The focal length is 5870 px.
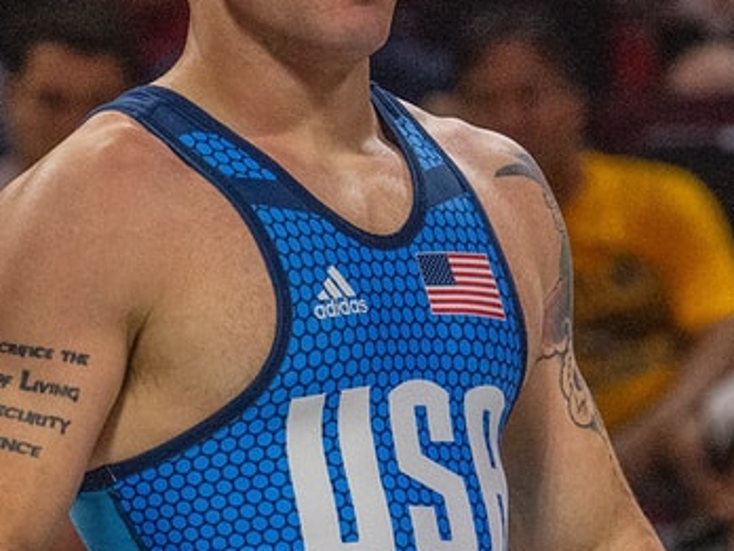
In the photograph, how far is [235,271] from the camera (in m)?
5.99

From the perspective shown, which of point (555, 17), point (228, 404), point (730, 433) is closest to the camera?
point (228, 404)

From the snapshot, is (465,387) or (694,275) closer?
(465,387)

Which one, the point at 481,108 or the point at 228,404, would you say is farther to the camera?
the point at 481,108

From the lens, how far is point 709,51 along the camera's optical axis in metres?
15.2

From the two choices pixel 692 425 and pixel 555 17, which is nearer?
pixel 692 425

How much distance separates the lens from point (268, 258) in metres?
6.02

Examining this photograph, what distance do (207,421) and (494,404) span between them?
443 mm

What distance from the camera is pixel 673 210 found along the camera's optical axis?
13502 millimetres

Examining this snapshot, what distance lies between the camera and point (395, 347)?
19.9 ft

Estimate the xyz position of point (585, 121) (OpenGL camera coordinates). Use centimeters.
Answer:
(54, 38, -1464)

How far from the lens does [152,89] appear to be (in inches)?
252

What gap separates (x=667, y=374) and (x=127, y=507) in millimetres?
7349

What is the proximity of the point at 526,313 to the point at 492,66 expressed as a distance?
22.5ft

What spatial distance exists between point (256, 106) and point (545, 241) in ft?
1.65

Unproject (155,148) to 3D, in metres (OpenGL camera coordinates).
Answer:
(-0.22, 0.13, -6.14)

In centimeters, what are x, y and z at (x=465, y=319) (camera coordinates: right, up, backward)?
(10, -5, -620)

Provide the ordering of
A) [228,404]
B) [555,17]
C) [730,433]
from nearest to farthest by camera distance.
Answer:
[228,404]
[730,433]
[555,17]

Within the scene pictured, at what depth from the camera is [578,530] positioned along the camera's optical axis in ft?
21.9

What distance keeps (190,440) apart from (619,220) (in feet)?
25.0

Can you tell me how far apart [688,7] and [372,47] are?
958cm

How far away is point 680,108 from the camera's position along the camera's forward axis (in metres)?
14.6

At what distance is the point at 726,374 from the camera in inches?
516
